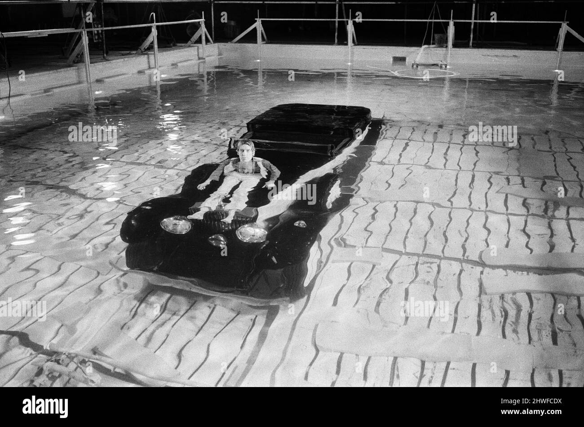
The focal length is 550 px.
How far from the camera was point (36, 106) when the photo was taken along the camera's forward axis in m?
8.15

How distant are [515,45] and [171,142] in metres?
11.3

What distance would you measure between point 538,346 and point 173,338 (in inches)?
67.1

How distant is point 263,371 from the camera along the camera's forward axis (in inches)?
93.2

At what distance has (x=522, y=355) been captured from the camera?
2.46m

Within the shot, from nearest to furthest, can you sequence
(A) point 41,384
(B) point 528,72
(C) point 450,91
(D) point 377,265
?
(A) point 41,384 → (D) point 377,265 → (C) point 450,91 → (B) point 528,72

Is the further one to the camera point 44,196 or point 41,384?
point 44,196

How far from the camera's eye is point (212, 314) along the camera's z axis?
9.11ft

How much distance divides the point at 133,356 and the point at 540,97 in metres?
8.32

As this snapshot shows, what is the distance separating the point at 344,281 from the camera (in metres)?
3.14

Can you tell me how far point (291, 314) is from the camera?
2807 mm

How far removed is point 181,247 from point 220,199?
0.88 metres

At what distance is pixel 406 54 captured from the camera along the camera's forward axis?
13539mm

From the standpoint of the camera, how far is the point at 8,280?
3.11m

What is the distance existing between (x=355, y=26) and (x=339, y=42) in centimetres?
395

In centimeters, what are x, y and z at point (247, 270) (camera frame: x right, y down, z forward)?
(-24, 31, 299)

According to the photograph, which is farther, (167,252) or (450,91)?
(450,91)

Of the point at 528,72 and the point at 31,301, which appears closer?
the point at 31,301

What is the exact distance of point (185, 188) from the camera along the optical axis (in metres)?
4.25

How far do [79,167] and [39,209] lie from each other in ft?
3.69

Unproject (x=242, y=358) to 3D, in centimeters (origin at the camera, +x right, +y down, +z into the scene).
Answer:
(-22, 65, 245)

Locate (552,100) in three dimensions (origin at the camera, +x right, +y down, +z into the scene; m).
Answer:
(4.10, -1.77, 8.59)

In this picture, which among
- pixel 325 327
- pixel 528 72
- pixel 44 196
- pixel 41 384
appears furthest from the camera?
pixel 528 72
